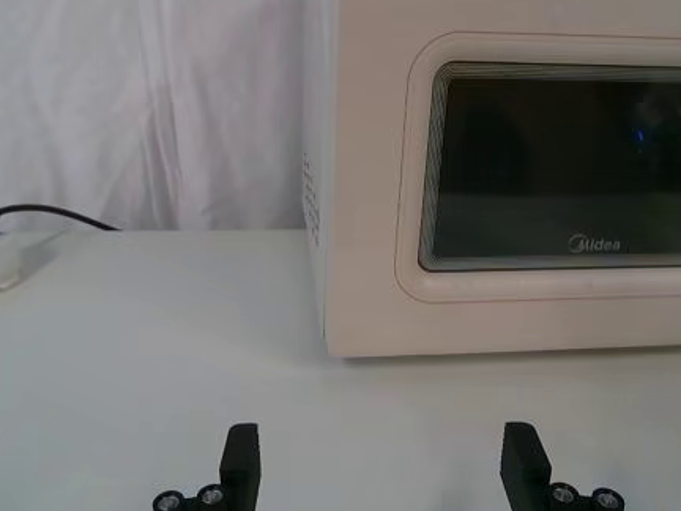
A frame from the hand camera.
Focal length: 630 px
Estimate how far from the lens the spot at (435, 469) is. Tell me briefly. Approximately 32.7 cm.
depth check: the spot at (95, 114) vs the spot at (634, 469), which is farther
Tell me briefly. Probably the spot at (95, 114).
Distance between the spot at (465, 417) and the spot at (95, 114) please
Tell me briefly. Roughly 48.0 cm.
